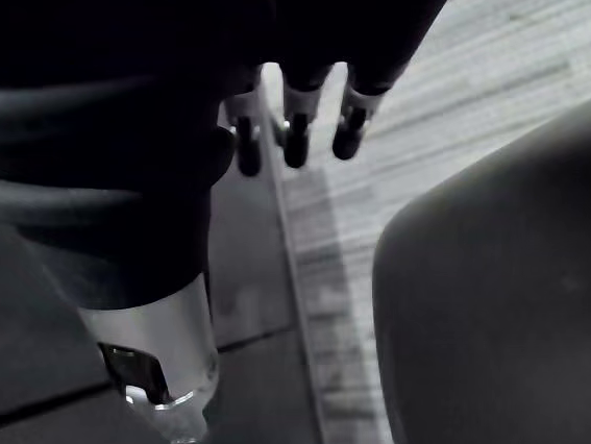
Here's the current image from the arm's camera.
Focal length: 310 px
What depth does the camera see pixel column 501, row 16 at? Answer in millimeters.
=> 557 millimeters.
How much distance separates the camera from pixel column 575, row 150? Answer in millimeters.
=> 134 millimeters.
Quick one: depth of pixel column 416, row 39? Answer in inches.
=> 3.2 inches.
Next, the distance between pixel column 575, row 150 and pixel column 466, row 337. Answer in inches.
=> 4.4 inches.
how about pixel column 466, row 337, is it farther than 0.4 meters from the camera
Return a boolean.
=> False
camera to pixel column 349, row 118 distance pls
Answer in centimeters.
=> 13.1 centimeters.
